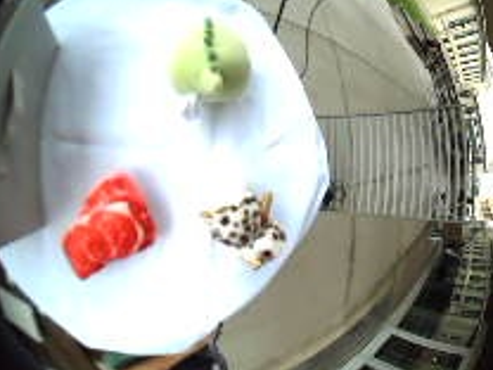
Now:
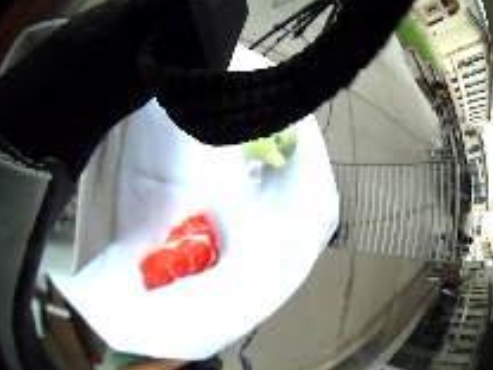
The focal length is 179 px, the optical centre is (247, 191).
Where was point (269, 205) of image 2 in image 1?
[226, 155]
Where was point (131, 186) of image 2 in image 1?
[52, 155]
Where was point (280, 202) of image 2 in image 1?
[243, 151]
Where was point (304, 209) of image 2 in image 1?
[280, 159]
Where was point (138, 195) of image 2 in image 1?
[60, 165]
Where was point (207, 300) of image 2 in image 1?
[159, 288]
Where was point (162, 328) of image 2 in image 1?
[116, 324]
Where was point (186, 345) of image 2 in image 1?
[149, 342]
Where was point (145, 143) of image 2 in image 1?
[64, 102]
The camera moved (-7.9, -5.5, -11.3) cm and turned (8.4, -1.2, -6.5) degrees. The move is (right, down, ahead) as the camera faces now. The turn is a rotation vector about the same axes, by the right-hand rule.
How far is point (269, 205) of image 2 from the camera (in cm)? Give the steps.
In image 1: (226, 155)
Lens distortion: small
Without the rotation = (226, 155) rotated by (-8.4, 1.2, 6.5) degrees = (233, 180)
Parallax in x = 233 - 269 = -36 px
Pixels from centre = 233 - 247 = -14 px
Depth = (focal length * move right - pixels from centre * move ahead) / parallax = (179 * (-7.9) - (-14) * (-11.3)) / (-36) = (-1414.1 - 158.2) / (-36) = -1572.3 / (-36) = 43.7 cm
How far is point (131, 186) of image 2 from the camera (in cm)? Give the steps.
In image 1: (52, 155)
Lens distortion: too large to triangulate
Depth ≈ 31.8 cm
